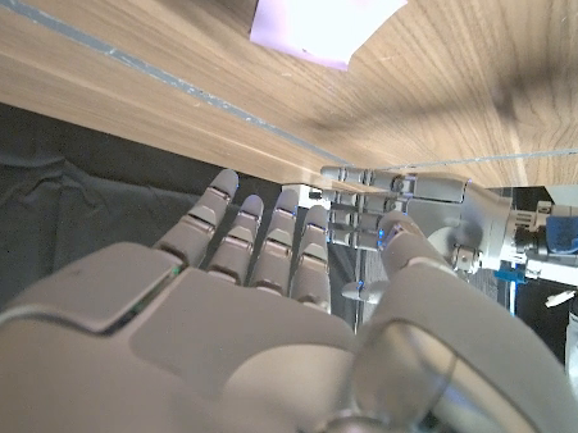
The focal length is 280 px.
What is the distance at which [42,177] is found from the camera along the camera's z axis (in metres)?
0.406

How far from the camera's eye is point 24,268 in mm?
388

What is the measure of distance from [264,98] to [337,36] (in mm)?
111

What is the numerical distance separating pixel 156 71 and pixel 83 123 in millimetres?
243

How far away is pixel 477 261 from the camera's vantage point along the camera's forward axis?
0.257 metres

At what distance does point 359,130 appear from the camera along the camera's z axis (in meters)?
0.347

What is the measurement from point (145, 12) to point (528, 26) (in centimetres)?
24.3

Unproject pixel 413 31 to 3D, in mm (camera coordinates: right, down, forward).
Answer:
(80, -110, 186)

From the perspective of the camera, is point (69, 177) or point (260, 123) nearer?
point (260, 123)

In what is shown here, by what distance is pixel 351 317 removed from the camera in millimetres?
879

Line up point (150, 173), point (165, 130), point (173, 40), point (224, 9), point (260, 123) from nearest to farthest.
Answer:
point (224, 9), point (173, 40), point (260, 123), point (165, 130), point (150, 173)

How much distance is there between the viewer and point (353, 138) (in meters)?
0.377

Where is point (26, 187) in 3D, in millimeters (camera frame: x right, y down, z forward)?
(-360, -36, 393)

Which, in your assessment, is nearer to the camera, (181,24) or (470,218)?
(181,24)

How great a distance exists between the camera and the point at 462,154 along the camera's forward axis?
0.393 metres

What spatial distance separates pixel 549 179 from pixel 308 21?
1.694 feet

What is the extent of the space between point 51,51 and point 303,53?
0.221 metres

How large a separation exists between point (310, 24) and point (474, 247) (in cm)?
22.3

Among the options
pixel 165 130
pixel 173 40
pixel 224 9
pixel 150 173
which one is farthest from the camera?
pixel 150 173

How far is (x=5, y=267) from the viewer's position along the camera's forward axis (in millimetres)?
375

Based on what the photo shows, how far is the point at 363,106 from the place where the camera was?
28.9cm

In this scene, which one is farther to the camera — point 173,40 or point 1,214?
point 1,214

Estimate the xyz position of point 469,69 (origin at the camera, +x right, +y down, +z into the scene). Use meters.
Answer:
(0.137, -0.102, 0.218)
